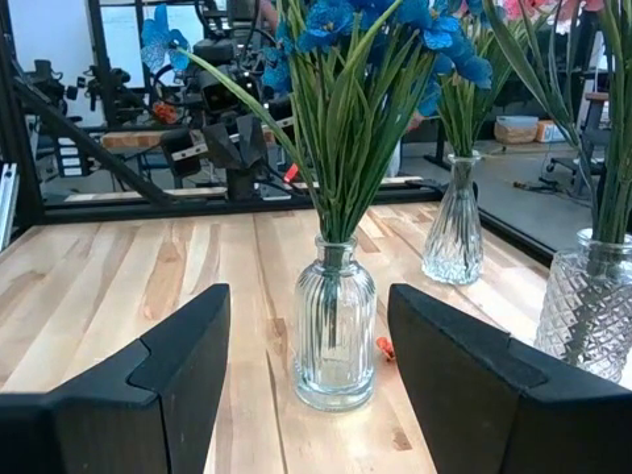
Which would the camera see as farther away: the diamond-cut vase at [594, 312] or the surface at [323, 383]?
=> The surface at [323, 383]
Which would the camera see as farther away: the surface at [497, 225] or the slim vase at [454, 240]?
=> The surface at [497, 225]
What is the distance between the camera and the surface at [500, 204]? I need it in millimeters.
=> 3475 mm
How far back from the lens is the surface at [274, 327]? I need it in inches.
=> 16.7 in
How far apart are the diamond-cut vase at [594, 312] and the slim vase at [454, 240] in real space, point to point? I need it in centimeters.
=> 22.2 cm
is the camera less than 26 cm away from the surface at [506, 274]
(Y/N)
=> N
